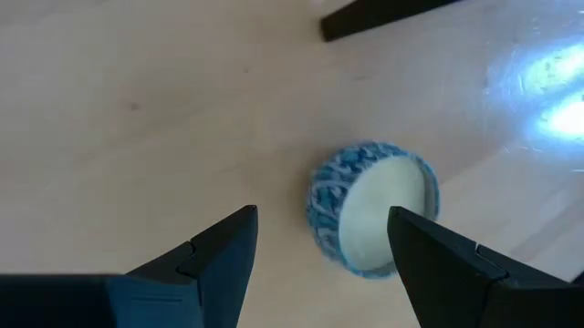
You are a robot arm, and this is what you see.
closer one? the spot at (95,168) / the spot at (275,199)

The spot at (95,168).

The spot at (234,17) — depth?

122 millimeters.

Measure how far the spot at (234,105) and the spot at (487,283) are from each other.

108 millimeters.

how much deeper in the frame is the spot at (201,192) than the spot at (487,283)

72 millimeters.

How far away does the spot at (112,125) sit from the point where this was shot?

112 millimeters.

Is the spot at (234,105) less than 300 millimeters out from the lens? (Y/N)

Y.

